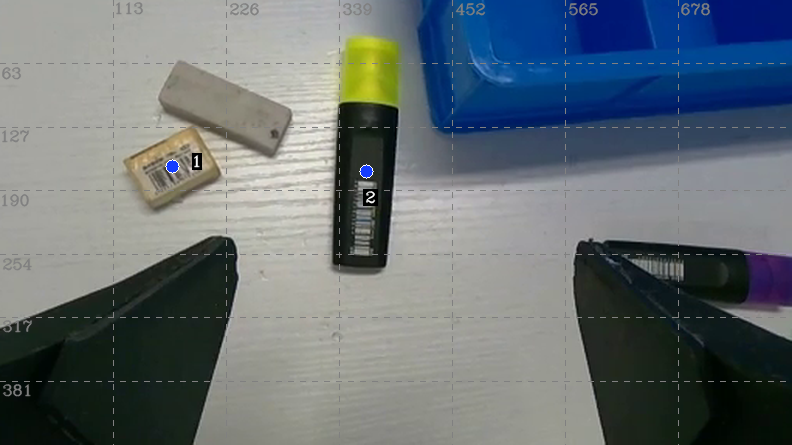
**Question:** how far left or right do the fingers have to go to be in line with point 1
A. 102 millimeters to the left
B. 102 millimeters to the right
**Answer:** A.

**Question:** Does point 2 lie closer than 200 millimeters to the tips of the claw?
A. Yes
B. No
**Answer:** A.

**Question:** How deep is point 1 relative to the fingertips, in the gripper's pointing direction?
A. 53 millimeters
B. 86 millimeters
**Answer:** B.

